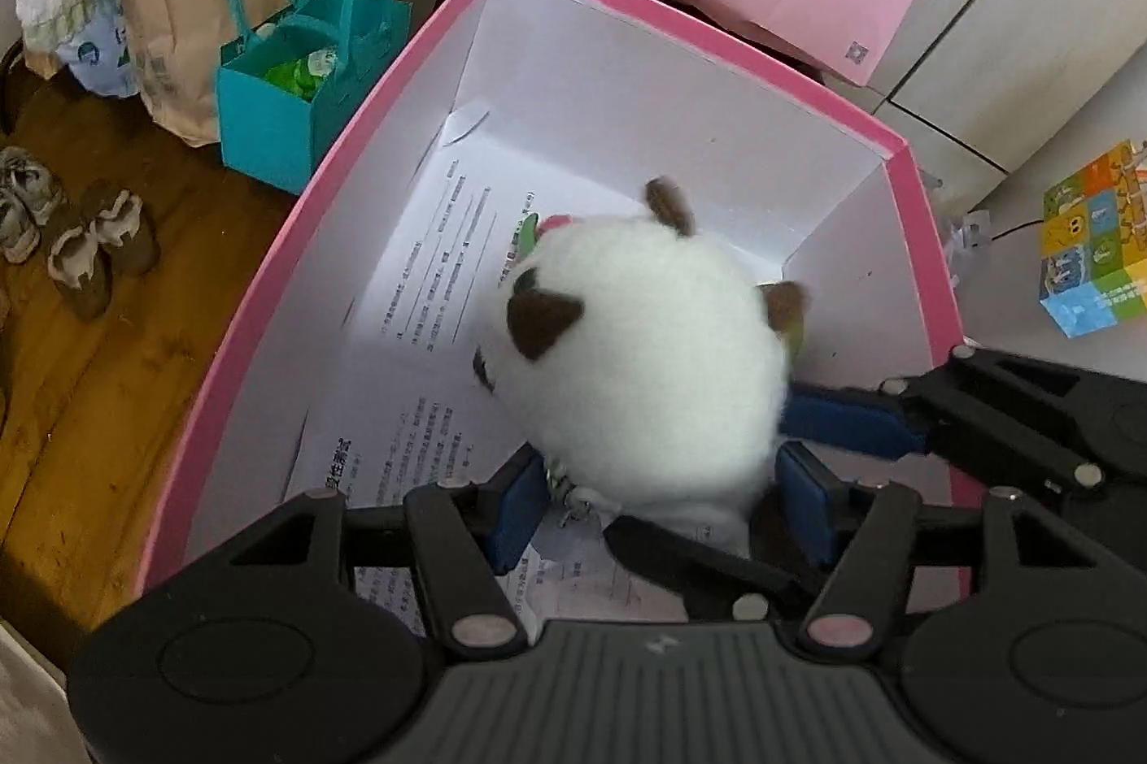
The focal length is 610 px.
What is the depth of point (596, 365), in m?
0.125
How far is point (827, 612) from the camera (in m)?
0.063
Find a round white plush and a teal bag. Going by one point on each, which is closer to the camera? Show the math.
Round white plush: pixel (657, 397), depth ~ 12.4 cm
Teal bag: pixel (277, 136), depth ~ 64.7 cm
Compare the depths: 12.4 < 64.7
Closer to the camera: round white plush
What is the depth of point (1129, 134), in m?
0.782
